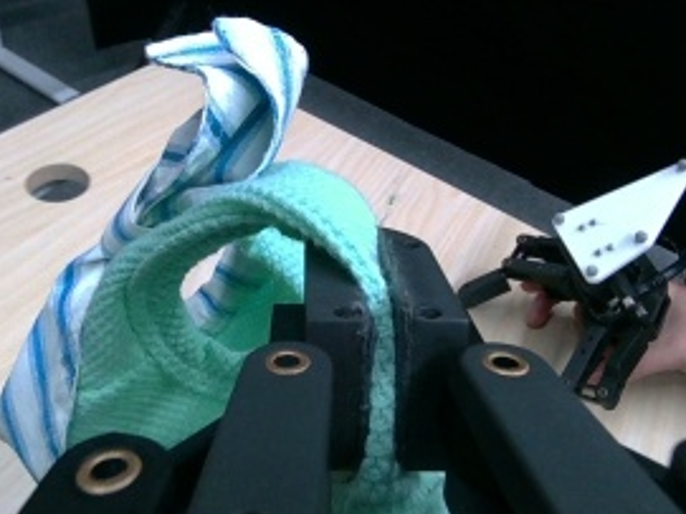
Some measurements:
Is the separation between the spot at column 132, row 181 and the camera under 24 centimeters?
No
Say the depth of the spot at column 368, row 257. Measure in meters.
Around 0.100 meters.
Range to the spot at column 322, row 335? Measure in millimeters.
Maybe 81 millimeters.
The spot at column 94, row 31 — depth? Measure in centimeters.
It's roughly 146.1 centimeters from the lens.
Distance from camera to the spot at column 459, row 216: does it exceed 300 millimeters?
Yes
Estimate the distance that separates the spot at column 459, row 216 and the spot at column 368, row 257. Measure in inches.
~17.3 inches
